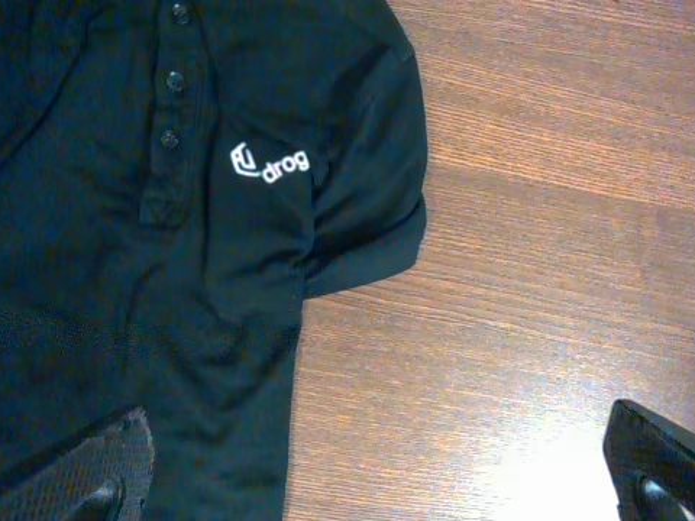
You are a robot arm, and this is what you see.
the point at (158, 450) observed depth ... 30.5 centimeters.
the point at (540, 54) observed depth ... 30.9 centimeters.
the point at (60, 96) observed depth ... 30.0 centimeters.
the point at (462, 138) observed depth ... 31.0 centimeters.
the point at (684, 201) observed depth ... 31.0 centimeters.
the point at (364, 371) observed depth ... 31.0 centimeters.
